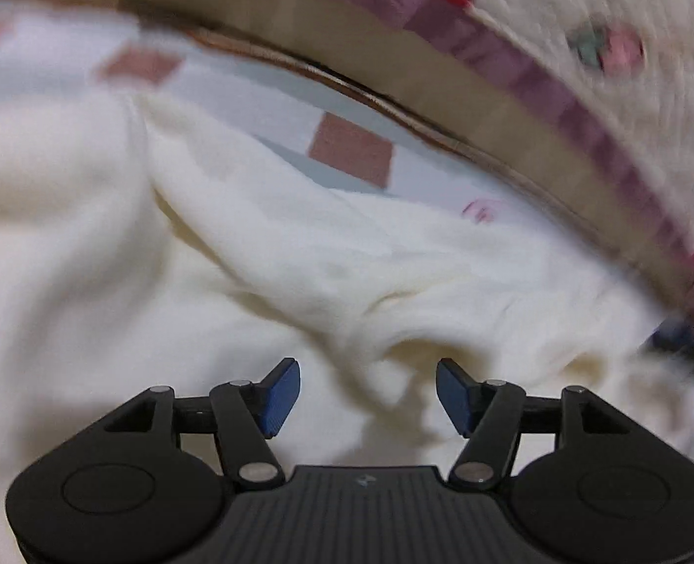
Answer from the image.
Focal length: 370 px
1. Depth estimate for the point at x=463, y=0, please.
24.3 cm.
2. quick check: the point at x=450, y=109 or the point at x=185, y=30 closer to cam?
The point at x=185, y=30.
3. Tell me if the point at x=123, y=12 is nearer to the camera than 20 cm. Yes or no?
No.
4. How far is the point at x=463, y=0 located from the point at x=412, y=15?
4.9 cm.
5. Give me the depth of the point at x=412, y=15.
26.2 cm.
